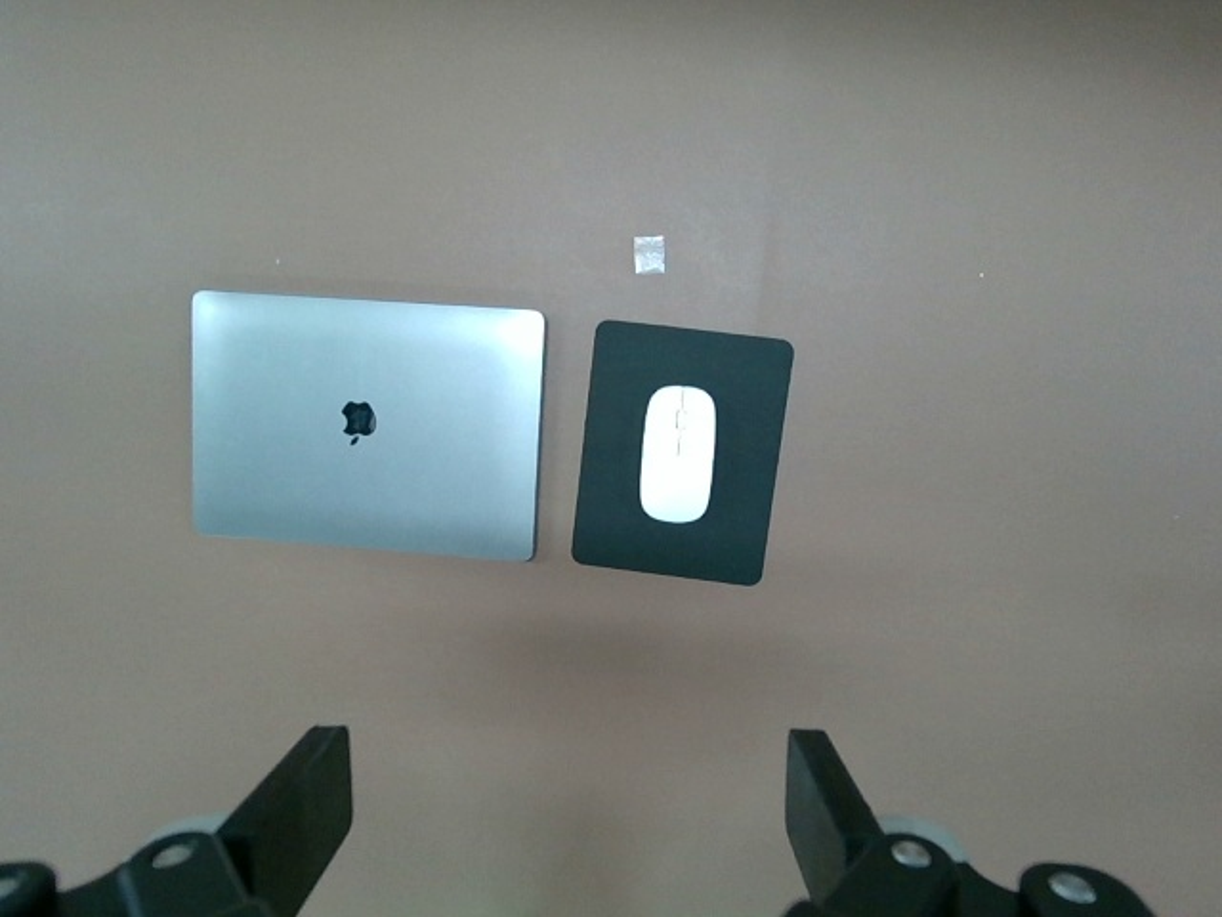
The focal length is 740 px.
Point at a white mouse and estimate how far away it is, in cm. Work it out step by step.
Location: (680, 415)
Opposite edges: (674, 522), (682, 387)
Size in the image = sqrt((682 - 674)^2 + (522 - 387)^2) = 135 px
True size: about 11.4 cm
Distance from the camera = focal length * true size / size in the image = 740 * 11.4 / 135 = 62.5 cm
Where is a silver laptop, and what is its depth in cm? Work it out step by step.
Location: (358, 421)
Opposite edges: (192, 415), (539, 435)
Size in the image = sqrt((539 - 192)^2 + (435 - 415)^2) = 348 px
True size: about 30.4 cm
Distance from the camera = focal length * true size / size in the image = 740 * 30.4 / 348 = 64.6 cm
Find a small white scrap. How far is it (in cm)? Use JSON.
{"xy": [646, 247], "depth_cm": 60.0}
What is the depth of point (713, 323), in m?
0.604
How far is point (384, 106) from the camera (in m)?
0.600
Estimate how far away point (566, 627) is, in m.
0.648
